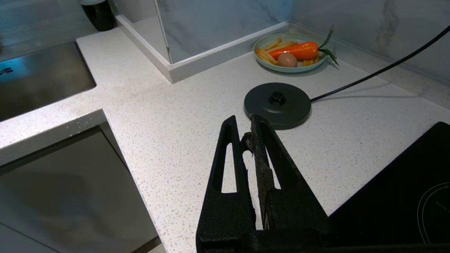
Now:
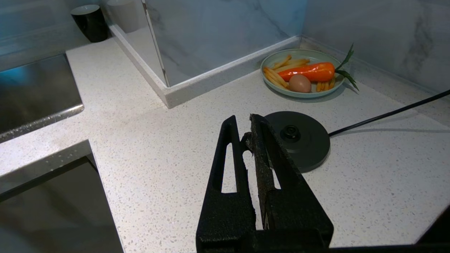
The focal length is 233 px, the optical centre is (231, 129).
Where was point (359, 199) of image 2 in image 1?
[333, 147]
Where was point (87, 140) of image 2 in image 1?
[101, 109]
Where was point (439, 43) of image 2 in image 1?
[402, 20]
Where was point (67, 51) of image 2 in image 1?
[77, 39]
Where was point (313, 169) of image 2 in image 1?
[296, 126]
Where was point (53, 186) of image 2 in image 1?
[71, 152]
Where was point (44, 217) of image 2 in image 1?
[62, 181]
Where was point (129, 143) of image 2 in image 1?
[138, 110]
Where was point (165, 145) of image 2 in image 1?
[169, 111]
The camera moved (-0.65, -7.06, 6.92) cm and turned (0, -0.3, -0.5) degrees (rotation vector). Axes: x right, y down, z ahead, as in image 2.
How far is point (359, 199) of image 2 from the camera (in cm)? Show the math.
In image 1: (333, 147)
Lens distortion: small
With the camera's turn undone = (333, 147) rotated by (0, 0.3, 0.5) degrees = (334, 148)
Parallax in y = 148 - 199 = -51 px
Pixels from centre = 148 - 129 = 19 px
Depth = (focal length * move down - pixels from centre * move ahead) / parallax = (233 * (-7.06) - 19 * 6.92) / (-51) = (-1644.98 - 131.48) / (-51) = -1776.46 / (-51) = 34.8 cm
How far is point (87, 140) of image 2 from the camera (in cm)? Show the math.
In image 1: (101, 109)
Lens distortion: small
With the camera's turn undone = (101, 109) rotated by (0, 0.3, 0.5) degrees = (103, 108)
Parallax in y = 108 - 140 = -32 px
Pixels from centre = 108 - 129 = -21 px
Depth = (focal length * move down - pixels from centre * move ahead) / parallax = (233 * (-7.06) - (-21) * 6.92) / (-32) = (-1644.98 - (-145.32)) / (-32) = -1499.66 / (-32) = 46.9 cm
